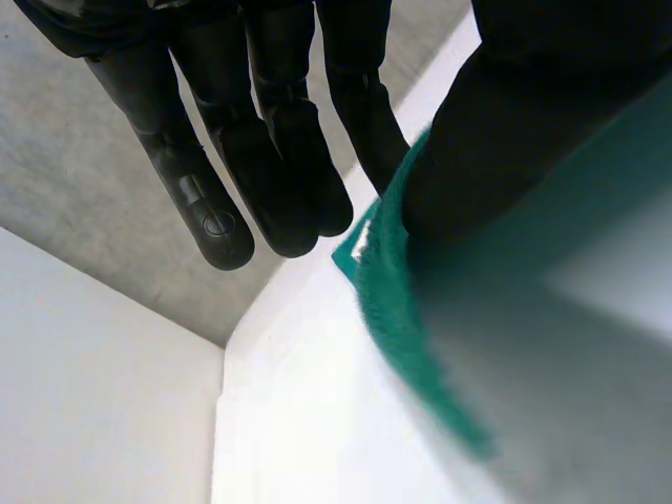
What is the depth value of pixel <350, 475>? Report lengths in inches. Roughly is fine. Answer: ~11 inches
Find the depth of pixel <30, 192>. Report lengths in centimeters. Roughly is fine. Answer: ~59 centimeters
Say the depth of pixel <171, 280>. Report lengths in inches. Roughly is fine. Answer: ~26 inches
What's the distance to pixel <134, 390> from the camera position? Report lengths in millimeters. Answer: ~485 millimeters
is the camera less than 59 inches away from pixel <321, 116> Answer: yes
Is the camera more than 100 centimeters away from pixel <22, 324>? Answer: no
